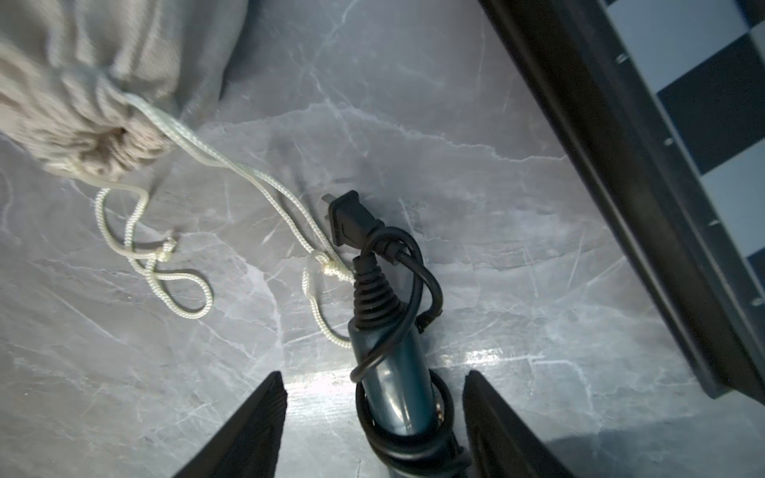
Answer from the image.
Before approaching the white drawstring near 171,126, how far must I move horizontally and vertically to be lined up?
A. 7.3 cm right, 7.7 cm down B. 7.3 cm right, 7.7 cm up C. 7.3 cm left, 7.7 cm down D. 7.3 cm left, 7.7 cm up
Answer: D
How far forward is the white drawstring near 171,126, measured from the fingertips along where the gripper points?
A. 8.2 cm B. 3.7 cm C. 5.5 cm
Answer: B
